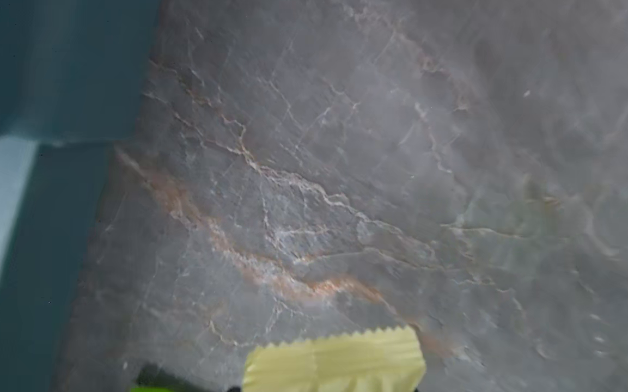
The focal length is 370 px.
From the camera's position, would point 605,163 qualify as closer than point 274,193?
No

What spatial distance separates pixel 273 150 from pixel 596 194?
0.173 m

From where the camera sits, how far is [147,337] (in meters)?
0.145

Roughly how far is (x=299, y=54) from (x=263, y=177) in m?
0.048

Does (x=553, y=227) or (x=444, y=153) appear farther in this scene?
(x=553, y=227)

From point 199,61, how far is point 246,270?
0.078 meters

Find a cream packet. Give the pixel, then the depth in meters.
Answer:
(334, 380), 0.077 meters

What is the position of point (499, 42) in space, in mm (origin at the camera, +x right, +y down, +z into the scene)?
(85, -66, 165)

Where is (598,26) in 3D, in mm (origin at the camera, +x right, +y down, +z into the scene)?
(141, -78, 178)

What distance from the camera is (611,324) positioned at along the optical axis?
0.677ft

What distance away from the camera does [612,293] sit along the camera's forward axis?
20.3cm

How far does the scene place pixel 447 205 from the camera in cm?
17.0

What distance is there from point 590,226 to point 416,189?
0.107 meters

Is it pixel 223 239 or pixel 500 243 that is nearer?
pixel 223 239

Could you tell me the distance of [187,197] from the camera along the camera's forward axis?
141mm

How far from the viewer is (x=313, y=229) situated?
155 millimetres

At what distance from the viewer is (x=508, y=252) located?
7.17 inches

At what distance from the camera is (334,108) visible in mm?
151
